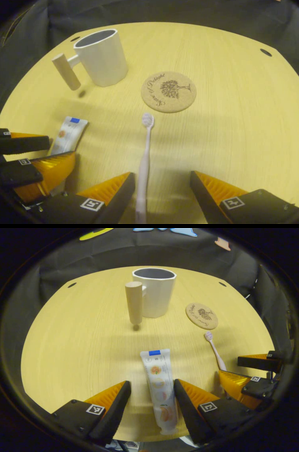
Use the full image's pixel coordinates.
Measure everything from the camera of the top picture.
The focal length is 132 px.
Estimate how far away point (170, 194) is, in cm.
14.5
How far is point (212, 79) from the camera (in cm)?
22.5
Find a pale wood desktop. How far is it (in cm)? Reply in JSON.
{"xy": [247, 136], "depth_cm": 17.0}
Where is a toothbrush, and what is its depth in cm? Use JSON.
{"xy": [145, 160], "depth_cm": 16.4}
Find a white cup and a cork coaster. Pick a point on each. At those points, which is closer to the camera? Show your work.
White cup: at (103, 59), depth ≈ 16.7 cm
Cork coaster: at (168, 91), depth ≈ 21.5 cm
Comparison: 16.7 < 21.5
Closer: white cup
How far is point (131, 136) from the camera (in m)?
0.183
